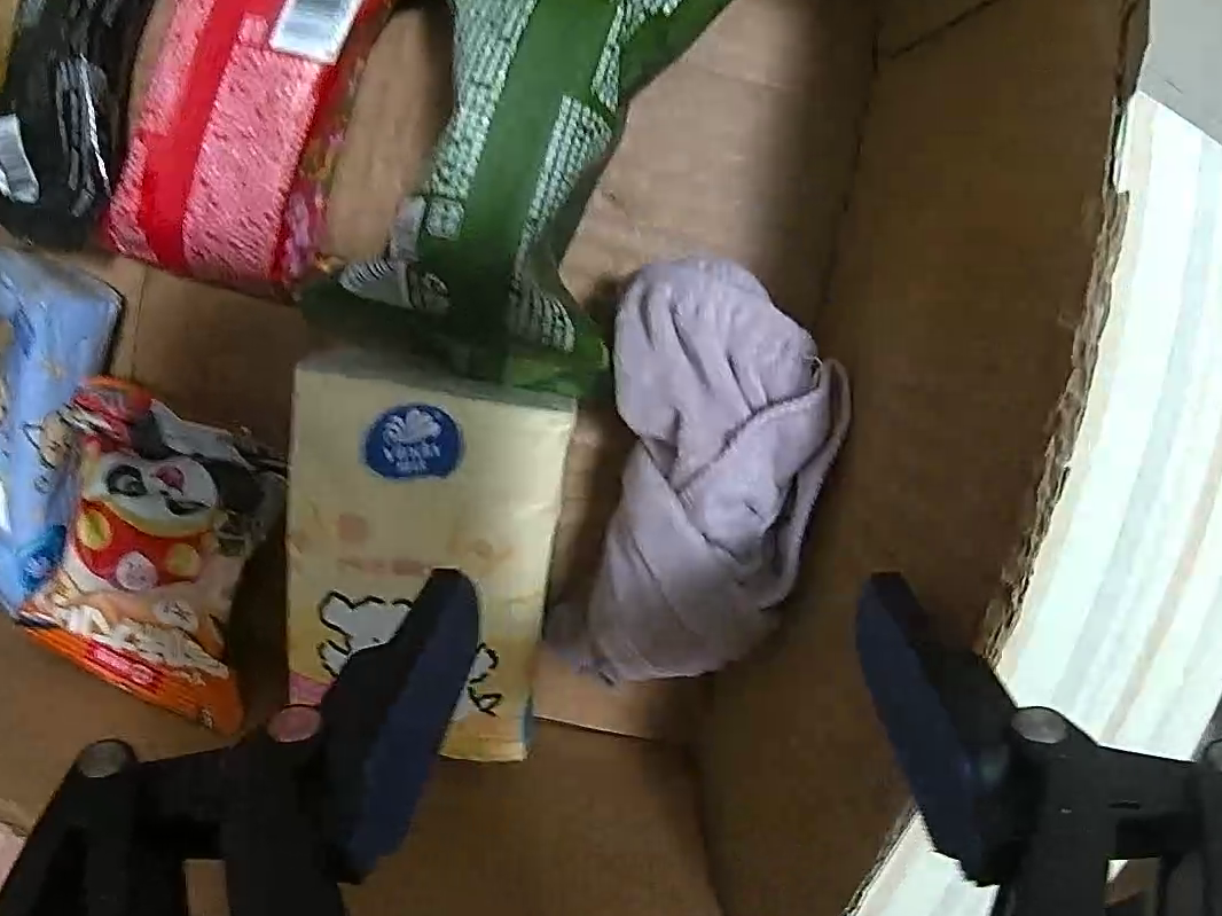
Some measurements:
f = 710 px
1. If the yellow tissue pack were pushed straight toward the orange panda packet at (141, 539), which way would it move from the camera's view, right or left? Return JSON.
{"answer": "left"}
2. To get the orange panda packet at (141, 539) more centred, should the arm rotate the camera a bit right? Return JSON.
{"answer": "no"}
